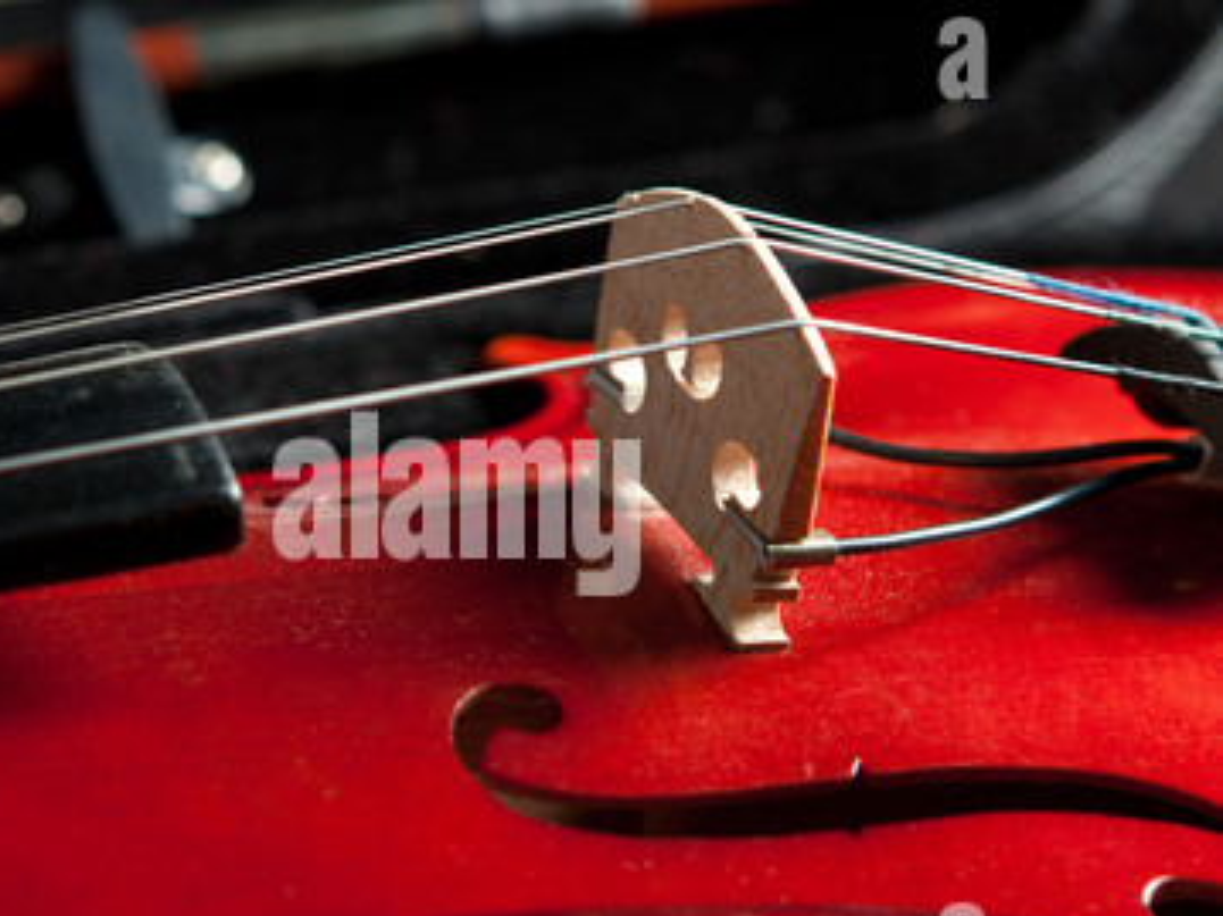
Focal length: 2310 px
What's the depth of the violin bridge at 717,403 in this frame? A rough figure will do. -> ~172 millimetres
